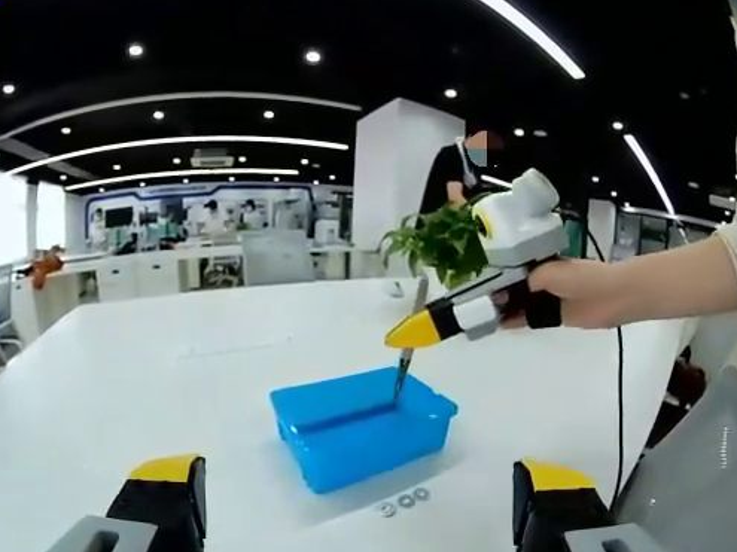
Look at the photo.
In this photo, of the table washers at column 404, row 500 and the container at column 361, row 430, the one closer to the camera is the table washers.
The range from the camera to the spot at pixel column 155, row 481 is 6.5cm.
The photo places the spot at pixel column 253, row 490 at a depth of 22.3cm.
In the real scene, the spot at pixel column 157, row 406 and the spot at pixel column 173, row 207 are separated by 529.1cm, point to point.
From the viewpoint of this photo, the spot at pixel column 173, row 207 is 447.6cm away.
